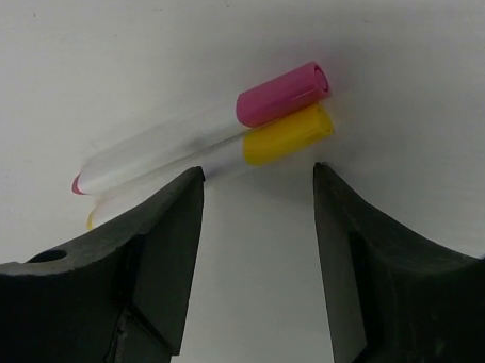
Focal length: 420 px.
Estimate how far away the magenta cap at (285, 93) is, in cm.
13.6
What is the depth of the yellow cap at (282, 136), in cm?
13.9
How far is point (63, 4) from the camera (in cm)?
16.1
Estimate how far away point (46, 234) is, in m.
0.212
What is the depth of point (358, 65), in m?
0.130
